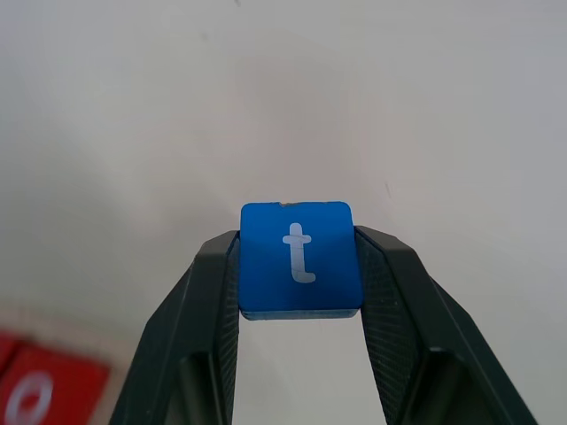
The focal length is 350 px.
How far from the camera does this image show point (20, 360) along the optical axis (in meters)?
0.122

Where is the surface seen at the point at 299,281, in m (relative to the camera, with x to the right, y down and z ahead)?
(0.006, 0.018, 0.091)

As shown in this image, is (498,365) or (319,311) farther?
(319,311)

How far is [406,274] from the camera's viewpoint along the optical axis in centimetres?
7.0

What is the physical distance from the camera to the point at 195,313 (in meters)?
0.064

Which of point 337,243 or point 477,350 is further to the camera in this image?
point 337,243

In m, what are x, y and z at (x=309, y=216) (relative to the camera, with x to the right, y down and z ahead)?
(0.009, 0.001, 0.103)

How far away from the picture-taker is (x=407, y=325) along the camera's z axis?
63mm

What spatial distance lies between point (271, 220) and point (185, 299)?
42mm

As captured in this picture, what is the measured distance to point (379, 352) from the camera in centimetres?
7.5

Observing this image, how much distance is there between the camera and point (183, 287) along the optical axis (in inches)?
2.73

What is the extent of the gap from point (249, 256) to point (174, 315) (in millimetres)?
34

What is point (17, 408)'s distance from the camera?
0.371 feet

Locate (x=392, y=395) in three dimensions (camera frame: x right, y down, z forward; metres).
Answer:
(0.023, 0.036, 0.069)

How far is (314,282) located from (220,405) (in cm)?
3.7

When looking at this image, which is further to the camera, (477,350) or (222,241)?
(222,241)

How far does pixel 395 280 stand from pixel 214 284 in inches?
1.39

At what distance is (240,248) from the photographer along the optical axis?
9.7cm

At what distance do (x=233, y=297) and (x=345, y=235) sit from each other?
0.038m

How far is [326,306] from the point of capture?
87 millimetres
